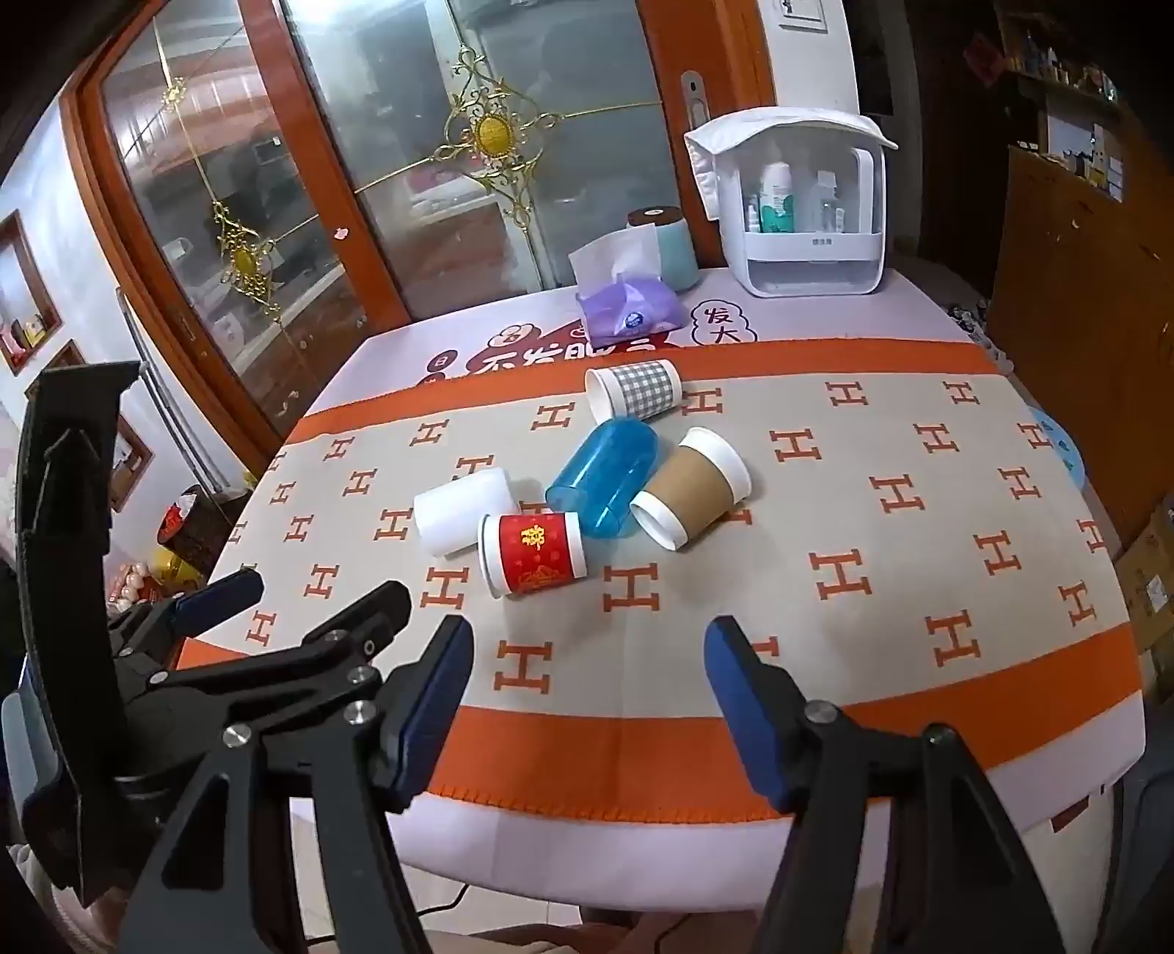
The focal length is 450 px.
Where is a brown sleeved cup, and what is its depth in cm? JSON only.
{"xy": [703, 478], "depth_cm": 34.2}
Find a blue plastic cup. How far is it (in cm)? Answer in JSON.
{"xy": [609, 468], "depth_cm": 37.3}
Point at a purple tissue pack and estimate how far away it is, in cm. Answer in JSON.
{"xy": [637, 306], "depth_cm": 57.0}
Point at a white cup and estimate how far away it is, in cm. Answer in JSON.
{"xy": [450, 511], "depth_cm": 39.1}
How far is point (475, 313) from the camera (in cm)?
80.1
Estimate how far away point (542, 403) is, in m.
0.547
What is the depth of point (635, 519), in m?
0.404
